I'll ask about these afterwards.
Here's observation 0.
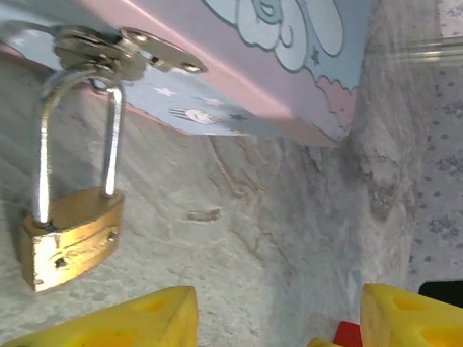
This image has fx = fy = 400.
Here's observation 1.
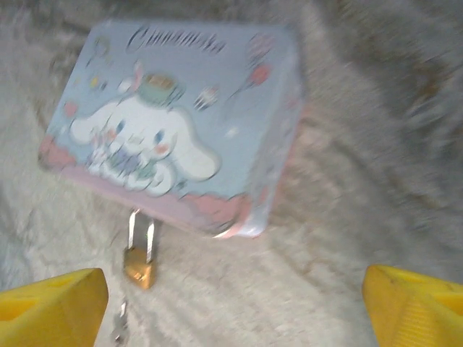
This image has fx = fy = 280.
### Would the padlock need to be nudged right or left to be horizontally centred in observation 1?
right

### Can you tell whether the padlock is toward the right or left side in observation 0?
left

